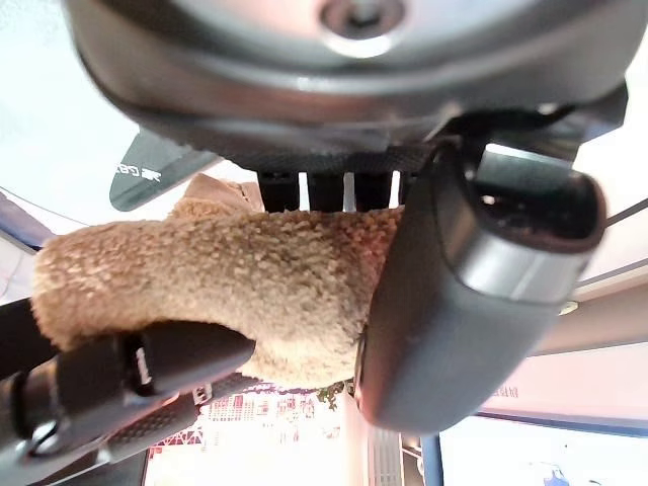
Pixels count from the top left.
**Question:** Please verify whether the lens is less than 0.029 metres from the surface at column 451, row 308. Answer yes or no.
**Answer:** no

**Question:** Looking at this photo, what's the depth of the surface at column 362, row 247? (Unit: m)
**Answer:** about 0.096 metres

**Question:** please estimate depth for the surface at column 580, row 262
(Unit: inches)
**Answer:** about 2.2 inches

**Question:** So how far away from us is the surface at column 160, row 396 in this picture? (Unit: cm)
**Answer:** about 10.4 centimetres

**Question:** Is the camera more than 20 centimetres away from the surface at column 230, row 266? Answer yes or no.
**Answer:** no

